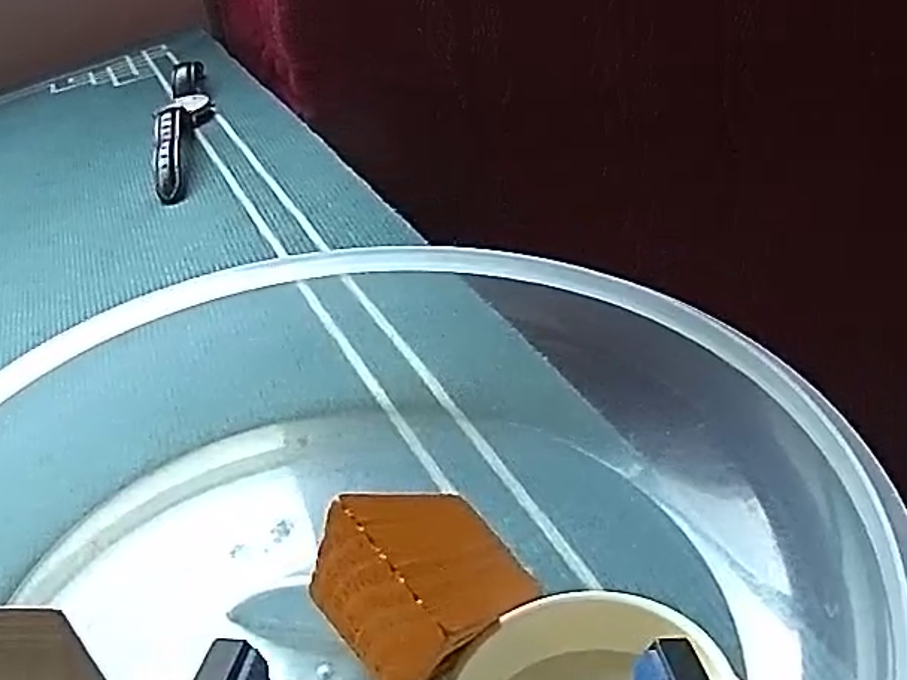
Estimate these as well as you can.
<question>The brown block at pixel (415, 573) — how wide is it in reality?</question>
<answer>33 millimetres.</answer>
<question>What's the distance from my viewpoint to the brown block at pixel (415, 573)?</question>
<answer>146 millimetres.</answer>
